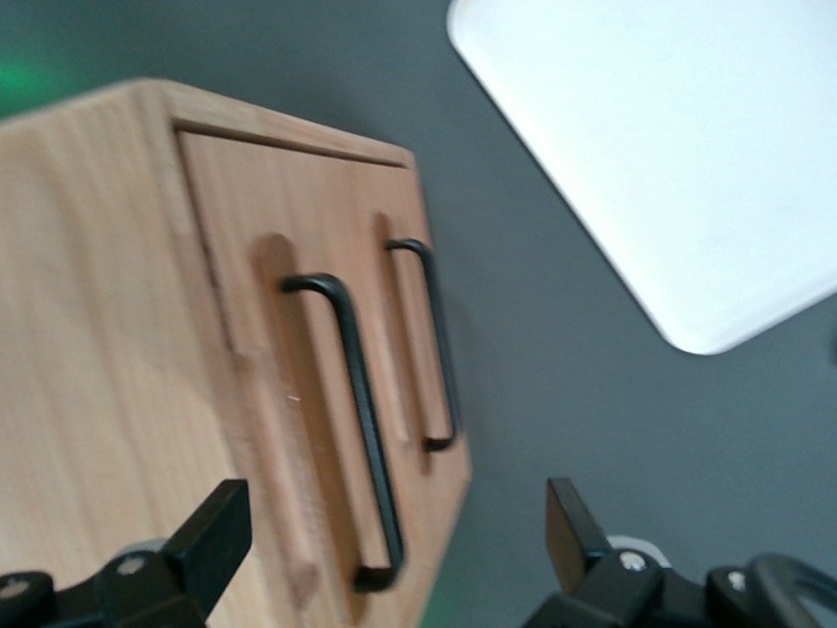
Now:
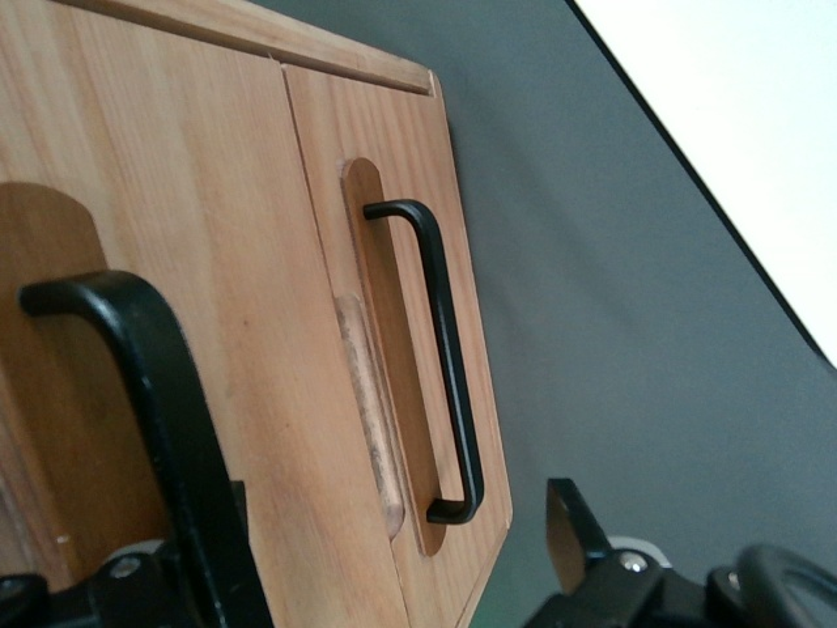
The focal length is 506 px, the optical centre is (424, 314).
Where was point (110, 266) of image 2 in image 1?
[298, 273]
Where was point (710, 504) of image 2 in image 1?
[605, 444]
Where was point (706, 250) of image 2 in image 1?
[592, 271]
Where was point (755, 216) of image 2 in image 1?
[618, 249]
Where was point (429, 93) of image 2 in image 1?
[407, 166]
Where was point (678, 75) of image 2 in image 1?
[568, 162]
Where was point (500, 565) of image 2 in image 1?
[461, 514]
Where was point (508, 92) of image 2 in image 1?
[462, 167]
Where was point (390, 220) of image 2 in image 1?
[395, 252]
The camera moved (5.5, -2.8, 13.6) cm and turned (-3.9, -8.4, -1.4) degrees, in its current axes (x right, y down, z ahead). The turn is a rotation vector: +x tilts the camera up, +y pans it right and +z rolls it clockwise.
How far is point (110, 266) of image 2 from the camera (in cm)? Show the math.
Same point in image 1: (298, 273)
Lens distortion: small
Corrected for the turn = (298, 273) rotated by (3.9, 8.4, 1.4) degrees = (375, 237)
Disparity in x = 375 − 110 = 265 px
Pixels from centre = 375 − 424 = -49 px
Depth = (focal length × move right − pixels from centre × move ahead) ÷ disparity = (506 × 5.5 − (-49) × 13.6) ÷ 265 = (2783 − (-666.4)) ÷ 265 = 3449.4 ÷ 265 = 13.0 cm
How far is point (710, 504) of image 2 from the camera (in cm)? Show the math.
Same point in image 1: (605, 444)
Lens distortion: small
Corrected for the turn = (605, 444) rotated by (3.9, 8.4, 1.4) degrees = (687, 421)
Disparity in y = 421 − 504 = -83 px
Pixels from centre = 421 − 314 = 107 px
Depth = (focal length × move down − pixels from centre × move ahead) ÷ disparity = (506 × (-2.8) − 107 × 13.6) ÷ (-83) = (-1416.8 − 1455.2) ÷ (-83) = -2872 ÷ (-83) = 34.6 cm
